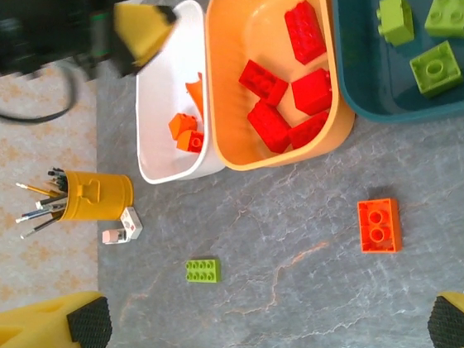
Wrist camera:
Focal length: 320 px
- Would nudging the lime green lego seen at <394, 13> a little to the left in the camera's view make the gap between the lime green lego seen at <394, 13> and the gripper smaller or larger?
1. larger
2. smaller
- 2
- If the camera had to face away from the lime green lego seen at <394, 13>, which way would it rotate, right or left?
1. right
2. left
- 2
